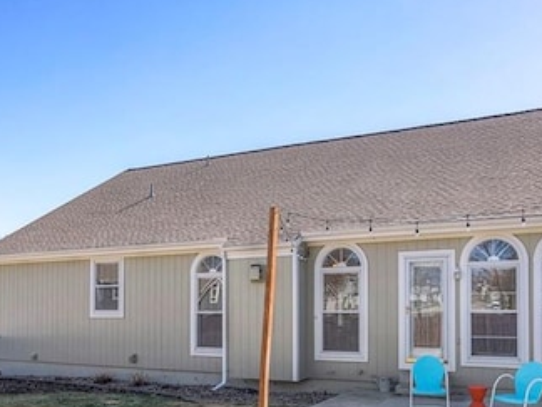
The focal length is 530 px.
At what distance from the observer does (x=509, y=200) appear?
347 inches

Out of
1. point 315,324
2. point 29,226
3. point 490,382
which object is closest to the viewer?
point 490,382

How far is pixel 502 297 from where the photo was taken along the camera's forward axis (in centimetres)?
833

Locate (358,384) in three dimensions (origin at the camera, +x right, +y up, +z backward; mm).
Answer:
(1587, -3265, -9094)

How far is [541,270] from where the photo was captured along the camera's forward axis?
8.07 meters

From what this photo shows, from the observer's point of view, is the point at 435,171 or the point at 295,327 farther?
the point at 435,171

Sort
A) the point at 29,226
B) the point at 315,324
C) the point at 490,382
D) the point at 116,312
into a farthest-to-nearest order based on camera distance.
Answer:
the point at 29,226 > the point at 116,312 > the point at 315,324 > the point at 490,382

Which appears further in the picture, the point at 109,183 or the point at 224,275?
the point at 109,183

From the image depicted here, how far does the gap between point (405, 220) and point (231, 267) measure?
3523 mm

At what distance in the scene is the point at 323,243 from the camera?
985 centimetres

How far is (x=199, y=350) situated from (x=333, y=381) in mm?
2955

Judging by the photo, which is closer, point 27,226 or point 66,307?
point 66,307

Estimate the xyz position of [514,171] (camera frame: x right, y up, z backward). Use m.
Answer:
(4.69, 0.60, -9.94)

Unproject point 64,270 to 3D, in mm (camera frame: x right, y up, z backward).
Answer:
(-4879, -1634, -12779)

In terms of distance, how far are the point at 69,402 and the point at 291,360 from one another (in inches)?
152

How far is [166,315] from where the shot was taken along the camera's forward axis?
1119 centimetres

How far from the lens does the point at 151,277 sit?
11.6 metres

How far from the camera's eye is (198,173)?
605 inches

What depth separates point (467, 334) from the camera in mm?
8459

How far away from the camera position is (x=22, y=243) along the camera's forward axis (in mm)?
13761

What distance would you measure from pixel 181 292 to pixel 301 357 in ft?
10.2

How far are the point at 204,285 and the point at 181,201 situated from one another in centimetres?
331

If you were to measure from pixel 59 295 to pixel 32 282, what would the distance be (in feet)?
3.25
